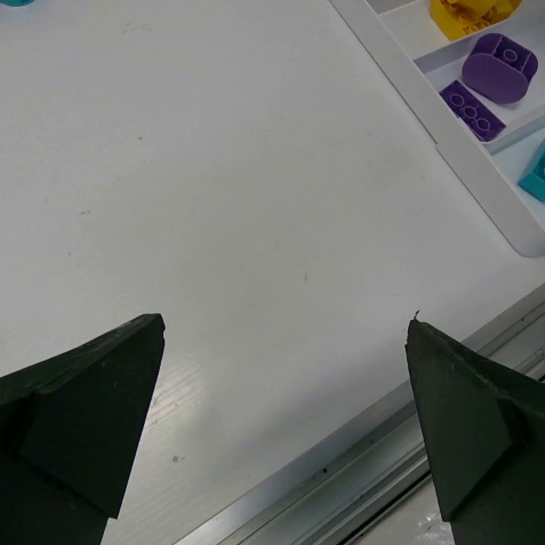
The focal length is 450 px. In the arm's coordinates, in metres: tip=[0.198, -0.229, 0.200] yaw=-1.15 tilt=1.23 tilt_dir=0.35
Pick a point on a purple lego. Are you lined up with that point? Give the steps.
Purple lego: at (499, 69)
Where the gripper would land, going straight down: (244, 386)
Offset right in the image ~ 0.211 m
Offset up in the image ~ 0.277 m
Image right, in the arm's axes = (cos(yaw), sin(yaw)) = (cos(-1.15), sin(-1.15)) = (0.408, -0.913)
Image up, in the arm's axes = (-sin(yaw), cos(yaw)) = (0.913, 0.408)
Move = offset right * image right + offset up * image up = 0.211 * (0.408, -0.913) + 0.277 * (0.913, 0.408) = (0.339, -0.080) m
Target = tip + move = (0.198, -0.229) + (0.339, -0.080) = (0.537, -0.309) m
Distance to move = sqrt(0.339**2 + (-0.080)**2) = 0.348 m
Lined up (within 0.02 m)? 0.348 >= 0.02, so no
